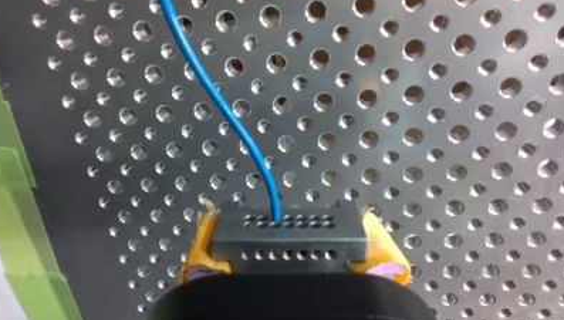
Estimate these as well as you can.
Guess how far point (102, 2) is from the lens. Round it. The distance between the camera and point (102, 2) comes out to 20 cm.
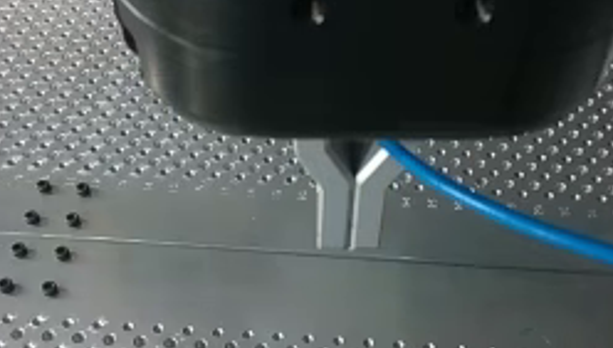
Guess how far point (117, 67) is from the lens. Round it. The distance between the camera and point (117, 67) comes out to 67 cm.
